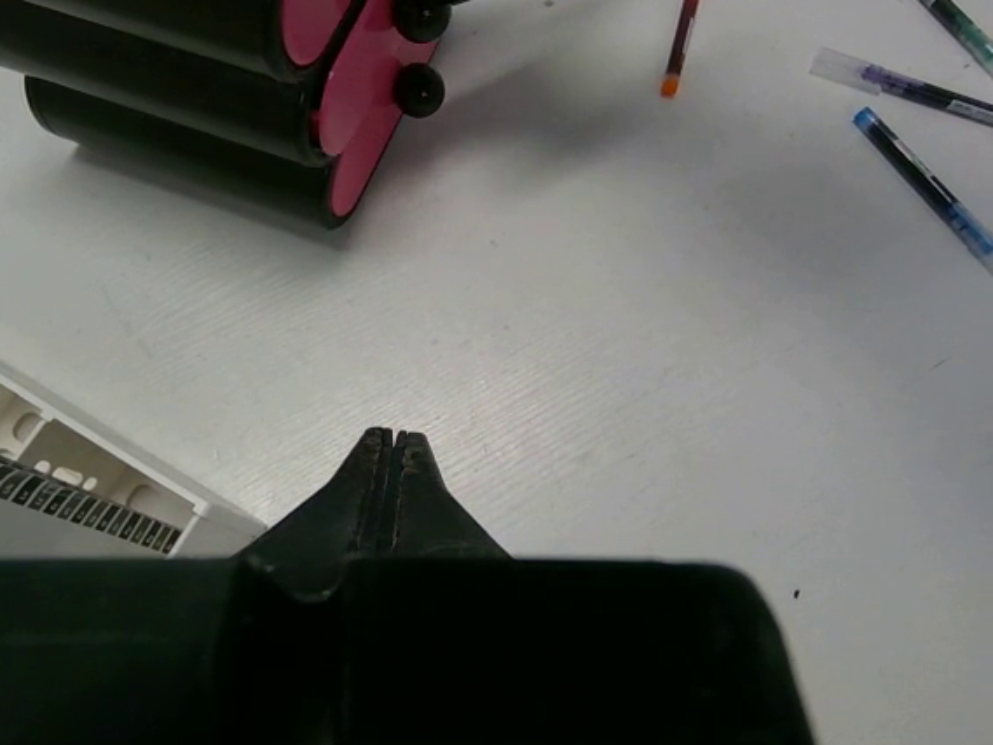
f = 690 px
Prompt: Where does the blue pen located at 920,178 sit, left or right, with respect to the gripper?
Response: right

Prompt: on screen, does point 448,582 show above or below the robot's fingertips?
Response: below

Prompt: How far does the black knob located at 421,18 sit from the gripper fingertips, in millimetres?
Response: about 282 millimetres

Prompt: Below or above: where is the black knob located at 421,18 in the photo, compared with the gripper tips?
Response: above

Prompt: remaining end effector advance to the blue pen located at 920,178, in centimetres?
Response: about 26.1 centimetres

